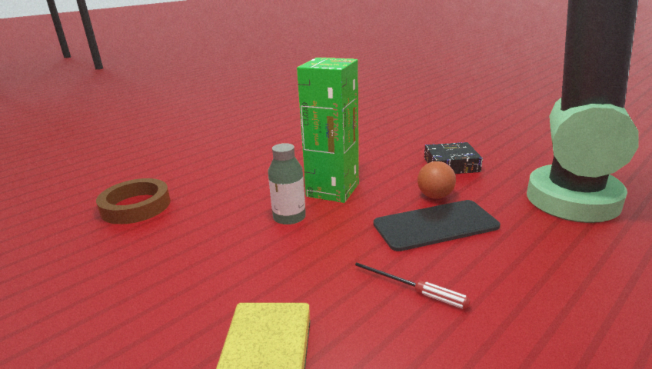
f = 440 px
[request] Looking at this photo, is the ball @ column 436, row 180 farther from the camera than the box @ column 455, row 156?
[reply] No
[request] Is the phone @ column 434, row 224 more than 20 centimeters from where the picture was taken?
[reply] Yes
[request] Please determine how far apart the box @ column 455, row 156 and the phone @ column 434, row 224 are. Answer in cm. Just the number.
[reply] 19.6
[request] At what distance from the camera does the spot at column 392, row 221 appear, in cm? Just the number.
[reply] 60.5
